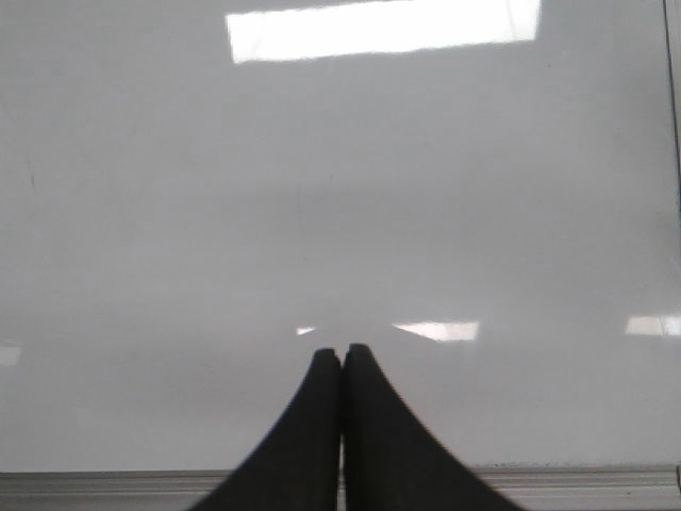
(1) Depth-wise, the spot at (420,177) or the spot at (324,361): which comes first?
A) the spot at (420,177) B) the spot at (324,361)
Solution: B
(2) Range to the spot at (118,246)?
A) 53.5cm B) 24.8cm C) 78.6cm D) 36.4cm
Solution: B
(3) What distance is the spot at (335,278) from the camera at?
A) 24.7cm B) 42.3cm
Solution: A
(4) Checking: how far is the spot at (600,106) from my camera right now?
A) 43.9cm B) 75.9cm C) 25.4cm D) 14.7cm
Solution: C
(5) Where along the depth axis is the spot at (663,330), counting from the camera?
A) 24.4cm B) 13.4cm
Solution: A
